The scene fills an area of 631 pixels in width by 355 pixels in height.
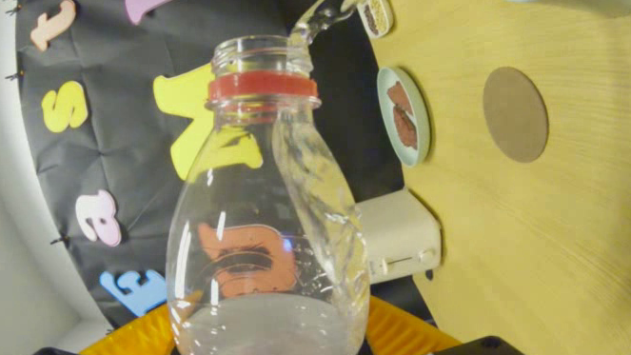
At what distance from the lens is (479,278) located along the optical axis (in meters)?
0.376

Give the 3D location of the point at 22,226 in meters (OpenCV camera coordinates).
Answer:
(-1.567, 0.339, 1.115)

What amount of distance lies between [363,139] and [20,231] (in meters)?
1.827

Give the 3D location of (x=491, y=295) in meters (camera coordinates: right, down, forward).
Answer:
(0.239, 0.176, 0.336)

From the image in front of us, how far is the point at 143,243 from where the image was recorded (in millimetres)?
972

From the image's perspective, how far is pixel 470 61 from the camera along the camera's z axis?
11.01 inches

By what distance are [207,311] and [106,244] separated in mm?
1247

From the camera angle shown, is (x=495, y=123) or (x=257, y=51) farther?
(x=495, y=123)

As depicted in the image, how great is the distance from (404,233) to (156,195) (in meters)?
0.769

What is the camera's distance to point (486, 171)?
1.059ft

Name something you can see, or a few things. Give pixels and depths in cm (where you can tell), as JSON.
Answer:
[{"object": "round brown coaster", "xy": [515, 115], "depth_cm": 23.4}, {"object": "clear plastic bottle", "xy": [266, 232]}, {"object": "white box", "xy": [398, 232], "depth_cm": 52.0}, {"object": "wooden table", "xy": [599, 214]}]

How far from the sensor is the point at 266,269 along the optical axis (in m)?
0.070

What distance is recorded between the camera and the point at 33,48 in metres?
0.794

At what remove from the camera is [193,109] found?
0.814 metres

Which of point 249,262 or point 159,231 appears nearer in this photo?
point 249,262

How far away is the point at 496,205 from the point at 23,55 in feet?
5.525

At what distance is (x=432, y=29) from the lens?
1.090 ft

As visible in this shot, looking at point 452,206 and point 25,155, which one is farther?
point 25,155
